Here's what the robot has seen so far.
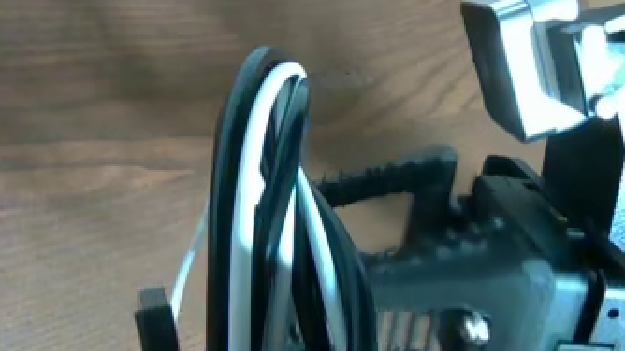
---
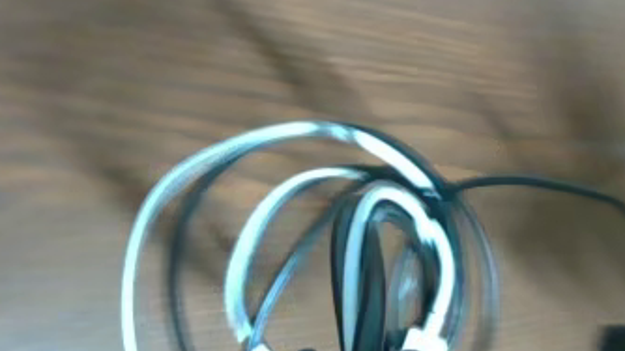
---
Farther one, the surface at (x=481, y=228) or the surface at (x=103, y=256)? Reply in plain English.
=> The surface at (x=481, y=228), it's more distant.
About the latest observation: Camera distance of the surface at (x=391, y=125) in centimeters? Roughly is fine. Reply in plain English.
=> That's 38 cm.
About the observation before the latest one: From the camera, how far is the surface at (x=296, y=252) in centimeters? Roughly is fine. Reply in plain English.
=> 10 cm, roughly.
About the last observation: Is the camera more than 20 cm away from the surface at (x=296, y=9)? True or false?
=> True.
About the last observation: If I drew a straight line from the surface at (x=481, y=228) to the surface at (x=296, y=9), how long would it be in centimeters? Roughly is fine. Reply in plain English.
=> About 18 cm apart.
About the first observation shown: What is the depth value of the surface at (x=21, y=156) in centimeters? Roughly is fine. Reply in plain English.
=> 33 cm or so.
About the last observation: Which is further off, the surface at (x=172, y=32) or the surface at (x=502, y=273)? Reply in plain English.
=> The farther one is the surface at (x=502, y=273).
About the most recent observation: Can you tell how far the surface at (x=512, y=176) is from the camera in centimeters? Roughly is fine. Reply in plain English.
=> Close to 41 cm.
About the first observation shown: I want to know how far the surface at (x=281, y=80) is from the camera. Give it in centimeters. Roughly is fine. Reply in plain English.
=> That's 11 cm.
